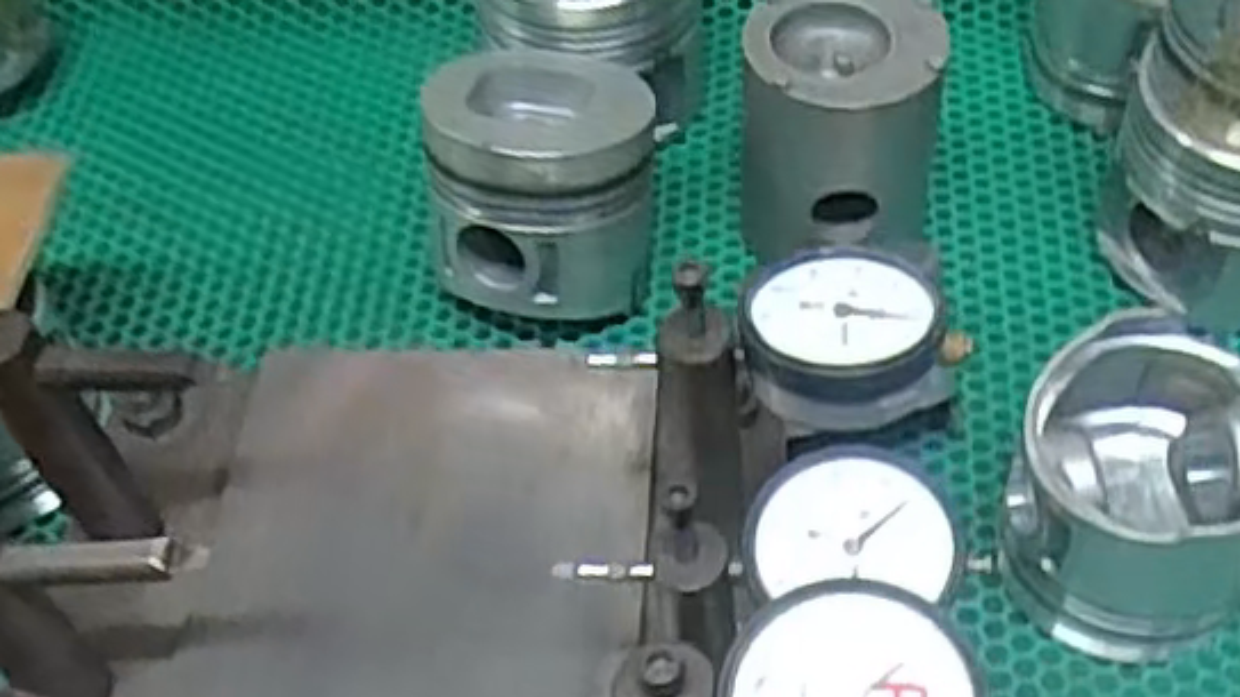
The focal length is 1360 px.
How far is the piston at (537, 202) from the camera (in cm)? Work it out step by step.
Opposite edges: (537, 50), (537, 321)
Physical span: about 13.1 cm
Span in the image = 321 - 50 = 271 px
Depth = focal length * physical span / span in the image = 1360 * 13.1 / 271 = 65.7 cm
